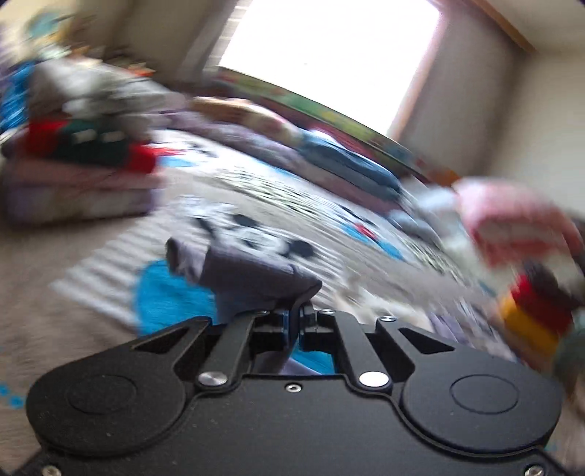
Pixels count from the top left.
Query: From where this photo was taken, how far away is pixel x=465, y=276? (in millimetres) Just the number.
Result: 835
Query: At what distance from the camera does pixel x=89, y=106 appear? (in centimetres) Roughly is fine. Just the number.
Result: 23
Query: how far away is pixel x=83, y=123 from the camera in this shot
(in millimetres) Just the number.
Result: 213
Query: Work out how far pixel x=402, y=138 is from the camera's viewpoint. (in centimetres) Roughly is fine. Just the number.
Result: 166
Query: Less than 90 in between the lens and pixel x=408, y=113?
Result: Yes
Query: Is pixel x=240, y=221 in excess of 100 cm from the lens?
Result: No
